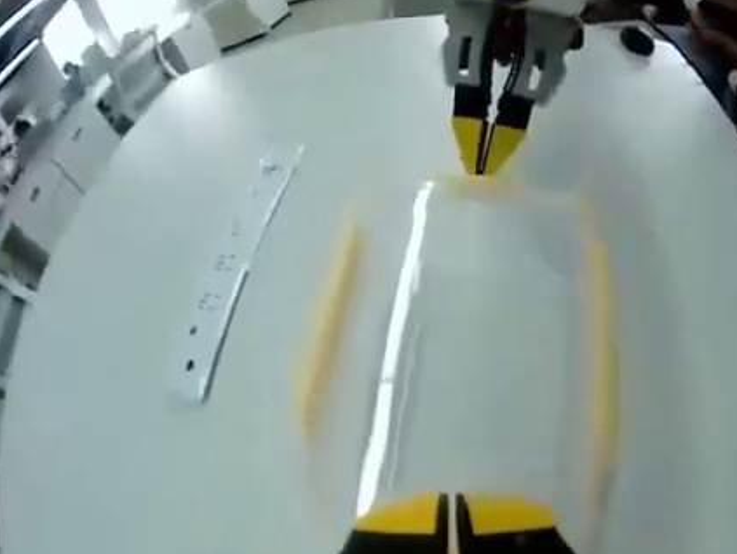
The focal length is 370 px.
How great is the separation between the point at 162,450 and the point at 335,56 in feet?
2.040

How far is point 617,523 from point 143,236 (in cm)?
59.0

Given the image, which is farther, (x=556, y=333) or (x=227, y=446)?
(x=227, y=446)

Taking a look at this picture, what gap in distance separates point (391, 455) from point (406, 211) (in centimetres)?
20.3

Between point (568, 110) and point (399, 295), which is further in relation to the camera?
point (568, 110)

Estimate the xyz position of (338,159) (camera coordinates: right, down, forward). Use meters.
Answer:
(-0.036, -0.128, 0.388)

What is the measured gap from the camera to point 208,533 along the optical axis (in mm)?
220

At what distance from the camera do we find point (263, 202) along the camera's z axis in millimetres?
384

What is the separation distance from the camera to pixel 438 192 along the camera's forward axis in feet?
1.066

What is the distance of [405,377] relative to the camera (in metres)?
0.245

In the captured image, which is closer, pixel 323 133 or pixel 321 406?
pixel 321 406

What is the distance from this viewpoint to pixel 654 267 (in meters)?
0.231

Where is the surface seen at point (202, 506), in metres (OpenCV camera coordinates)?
(-0.146, 0.174, 0.233)

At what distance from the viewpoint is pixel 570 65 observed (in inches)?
16.26

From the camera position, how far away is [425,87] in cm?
43.3

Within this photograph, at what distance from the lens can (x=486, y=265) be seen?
10.73 inches

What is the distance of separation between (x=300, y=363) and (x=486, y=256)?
0.545ft

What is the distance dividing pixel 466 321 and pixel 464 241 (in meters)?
0.071

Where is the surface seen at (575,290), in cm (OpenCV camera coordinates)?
(15.3, 0.7, 24.2)

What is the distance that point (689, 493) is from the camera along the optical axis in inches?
5.47

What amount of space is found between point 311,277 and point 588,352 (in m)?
0.226
